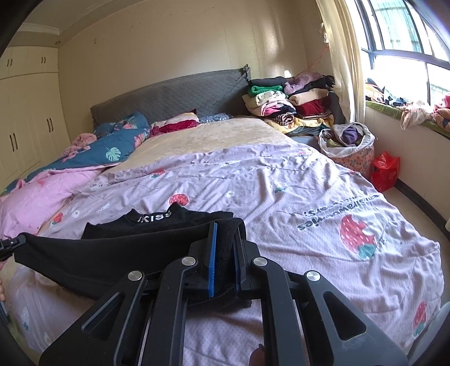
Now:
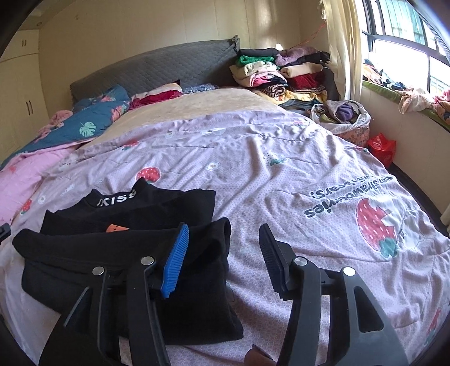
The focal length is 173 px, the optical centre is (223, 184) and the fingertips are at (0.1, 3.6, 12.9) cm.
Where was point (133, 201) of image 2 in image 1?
[170, 219]
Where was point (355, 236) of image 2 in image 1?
[336, 242]
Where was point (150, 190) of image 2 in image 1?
[183, 211]
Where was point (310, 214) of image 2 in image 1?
[302, 228]
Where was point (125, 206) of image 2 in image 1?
[163, 223]
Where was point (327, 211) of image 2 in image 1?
[315, 225]
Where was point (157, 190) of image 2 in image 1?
[188, 211]
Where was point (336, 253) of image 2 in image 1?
[318, 253]
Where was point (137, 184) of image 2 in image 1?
[172, 207]
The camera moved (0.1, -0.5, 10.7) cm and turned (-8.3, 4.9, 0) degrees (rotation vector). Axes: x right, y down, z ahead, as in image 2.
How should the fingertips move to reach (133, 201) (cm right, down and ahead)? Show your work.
Same point in image 1: (170, 219)
Lens distortion: too large to triangulate
Depth by eye ≈ 27.6 cm
Right of the camera ≈ -15.9 cm
Down from the camera ≈ 3.0 cm
From the fingertips = (right, down, depth) - fingertips = (-15.9, 3.0, 27.6) - (0.1, 3.6, 12.9) = (-16.0, -0.6, 14.7) cm
Between the fingers? no
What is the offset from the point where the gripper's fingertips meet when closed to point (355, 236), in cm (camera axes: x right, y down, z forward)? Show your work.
Same point in image 1: (336, 242)
Lens distortion: too large to triangulate
Depth by eye ≈ 18.3 cm
Right of the camera ≈ 18.6 cm
Down from the camera ≈ 7.3 cm
From the fingertips = (right, down, depth) - fingertips = (18.6, 7.3, 18.3) - (0.1, 3.6, 12.9) = (18.5, 3.7, 5.4) cm
Between the fingers? no
